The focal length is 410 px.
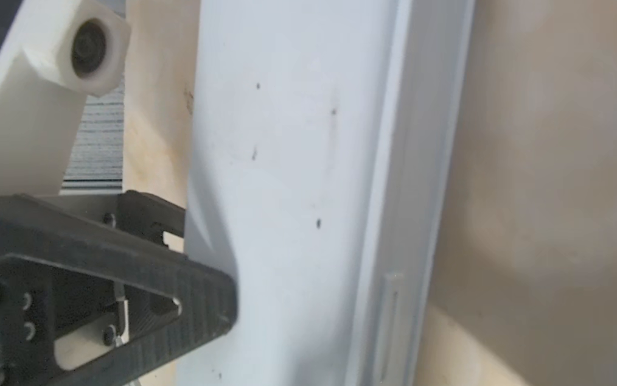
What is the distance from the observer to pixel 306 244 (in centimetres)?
9.8

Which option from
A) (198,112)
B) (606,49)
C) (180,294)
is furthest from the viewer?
(198,112)

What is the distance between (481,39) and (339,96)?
0.125ft

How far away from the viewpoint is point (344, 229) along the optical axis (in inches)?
3.48

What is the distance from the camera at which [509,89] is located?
0.307 feet

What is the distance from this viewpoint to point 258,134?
0.381 feet

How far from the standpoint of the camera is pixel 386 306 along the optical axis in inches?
3.58

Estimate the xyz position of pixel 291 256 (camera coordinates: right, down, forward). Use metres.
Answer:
(-0.004, 0.015, 0.104)

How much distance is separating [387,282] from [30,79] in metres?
0.123

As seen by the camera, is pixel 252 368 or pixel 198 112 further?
pixel 198 112

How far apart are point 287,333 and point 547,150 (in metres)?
0.073

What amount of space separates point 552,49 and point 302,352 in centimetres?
8.4

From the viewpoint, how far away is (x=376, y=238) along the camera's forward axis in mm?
85

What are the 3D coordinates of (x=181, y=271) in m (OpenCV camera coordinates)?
(-0.037, 0.021, 0.119)

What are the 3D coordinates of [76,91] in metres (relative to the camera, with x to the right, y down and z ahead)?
(-0.075, -0.031, 0.133)

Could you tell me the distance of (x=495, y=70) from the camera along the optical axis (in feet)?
0.313

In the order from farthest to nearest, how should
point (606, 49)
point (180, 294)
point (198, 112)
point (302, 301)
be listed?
point (198, 112) → point (180, 294) → point (302, 301) → point (606, 49)

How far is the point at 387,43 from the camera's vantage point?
0.262 feet

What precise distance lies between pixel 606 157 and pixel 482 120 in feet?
0.089

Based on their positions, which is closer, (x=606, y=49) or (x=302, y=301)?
(x=606, y=49)

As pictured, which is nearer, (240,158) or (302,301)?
(302,301)

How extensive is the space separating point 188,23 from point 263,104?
128 mm

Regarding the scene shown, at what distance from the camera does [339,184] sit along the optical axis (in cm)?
8.9
